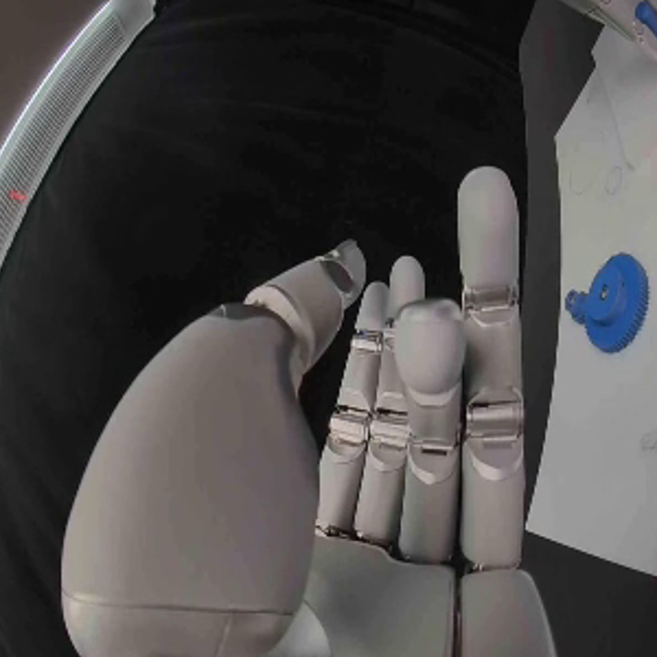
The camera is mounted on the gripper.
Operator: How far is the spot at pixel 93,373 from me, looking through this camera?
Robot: about 60.4 cm
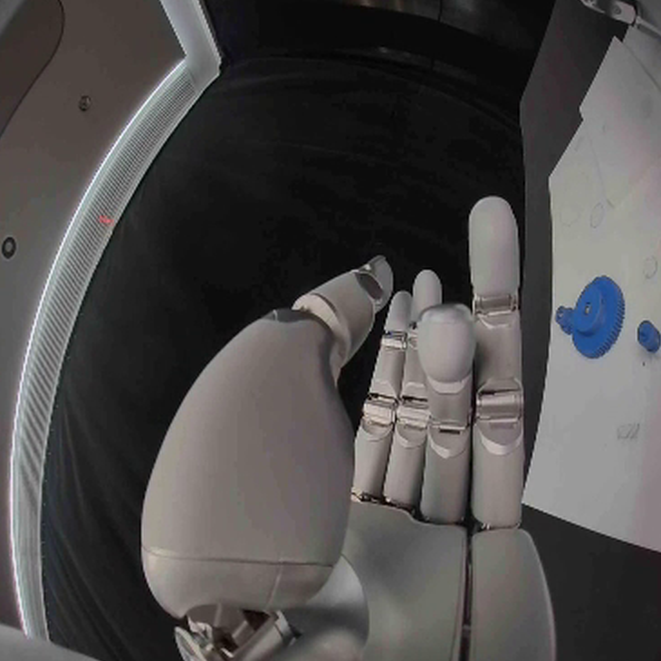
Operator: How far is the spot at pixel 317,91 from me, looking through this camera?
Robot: about 82.9 cm
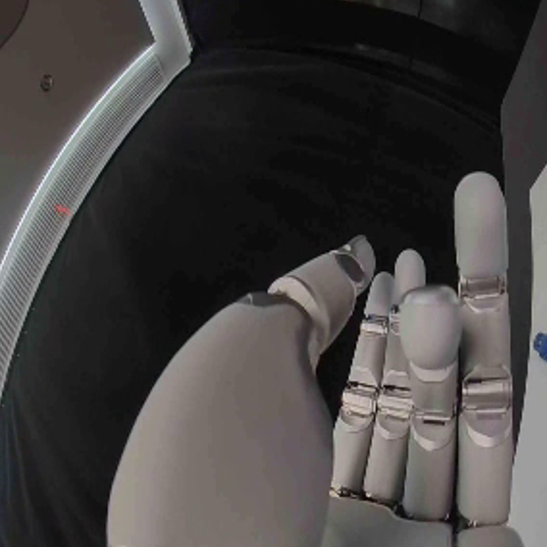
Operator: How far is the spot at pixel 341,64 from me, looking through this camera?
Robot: about 95.7 cm
